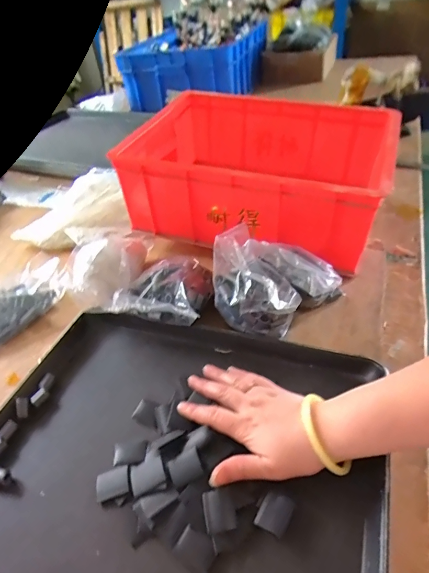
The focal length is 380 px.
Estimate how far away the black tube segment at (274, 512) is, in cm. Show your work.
Endpoints: (282, 494), (266, 531)
Actual size ≈ 3.5 cm
Size in the image = √((282 − 266)² + (531 − 494)²) = 40 px
Distance from the camera = focal length × actual size ÷ size in the image = 380 × 3.5 ÷ 40 = 33.2 cm
